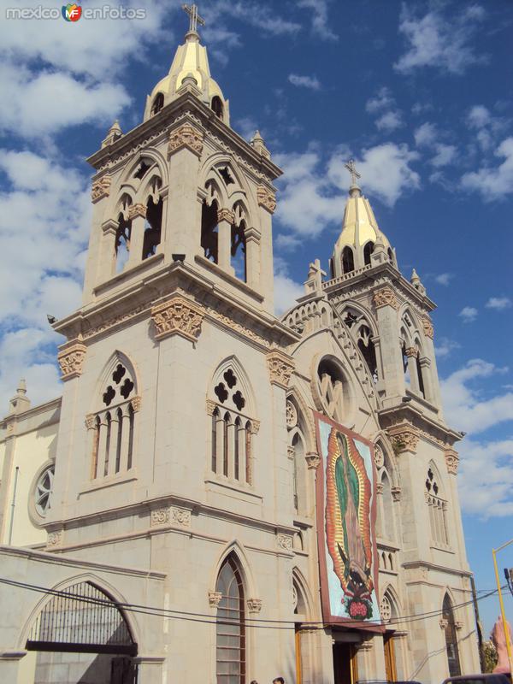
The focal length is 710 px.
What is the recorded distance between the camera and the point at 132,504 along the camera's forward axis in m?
20.2

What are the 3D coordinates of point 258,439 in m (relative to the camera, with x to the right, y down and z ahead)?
(0.07, 3.26, 23.91)

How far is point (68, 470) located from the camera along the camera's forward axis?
23.2m

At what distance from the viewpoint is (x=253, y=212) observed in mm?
28688

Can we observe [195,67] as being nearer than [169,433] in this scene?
No

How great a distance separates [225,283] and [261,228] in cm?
423

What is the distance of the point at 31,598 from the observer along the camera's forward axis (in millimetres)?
15656

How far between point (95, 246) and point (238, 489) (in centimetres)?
1135

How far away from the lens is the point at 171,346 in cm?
2159

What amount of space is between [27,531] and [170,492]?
12.6 m

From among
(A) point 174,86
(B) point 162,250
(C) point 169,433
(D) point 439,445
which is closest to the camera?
(C) point 169,433

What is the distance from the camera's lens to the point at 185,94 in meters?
26.0

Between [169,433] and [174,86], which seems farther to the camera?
[174,86]

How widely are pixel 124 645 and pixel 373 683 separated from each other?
9.14 m

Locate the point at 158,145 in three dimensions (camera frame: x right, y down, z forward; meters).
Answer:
(-3.71, -7.44, 26.97)

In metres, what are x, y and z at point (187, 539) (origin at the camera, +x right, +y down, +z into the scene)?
(-1.88, 5.38, 19.42)

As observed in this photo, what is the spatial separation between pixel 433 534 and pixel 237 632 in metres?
16.9

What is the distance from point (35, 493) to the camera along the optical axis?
2956 cm

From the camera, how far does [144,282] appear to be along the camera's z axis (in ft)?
75.3

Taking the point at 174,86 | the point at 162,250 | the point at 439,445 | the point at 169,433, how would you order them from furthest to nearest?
the point at 439,445 → the point at 174,86 → the point at 162,250 → the point at 169,433

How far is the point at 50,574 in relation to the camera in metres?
16.4

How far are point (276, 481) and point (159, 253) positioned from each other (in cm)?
862

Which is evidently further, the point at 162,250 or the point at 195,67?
the point at 195,67
